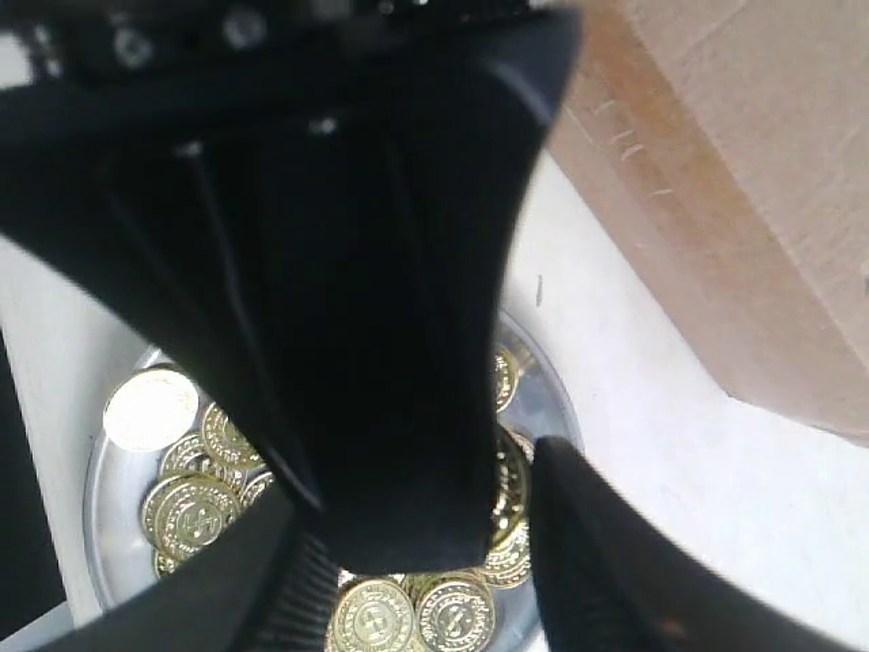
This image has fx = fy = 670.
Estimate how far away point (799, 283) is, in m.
0.20
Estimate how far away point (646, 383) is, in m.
0.31
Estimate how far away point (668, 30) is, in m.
0.19
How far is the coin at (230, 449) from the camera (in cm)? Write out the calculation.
Physical span ≈ 2.7 cm
Opposite edges: (204, 417), (246, 469)
Span in the image = √((246 - 204)² + (469 - 417)²) = 67 px
Distance from the camera = focal length × physical span / span in the image = 670 × 2.7 / 67 = 27.0 cm
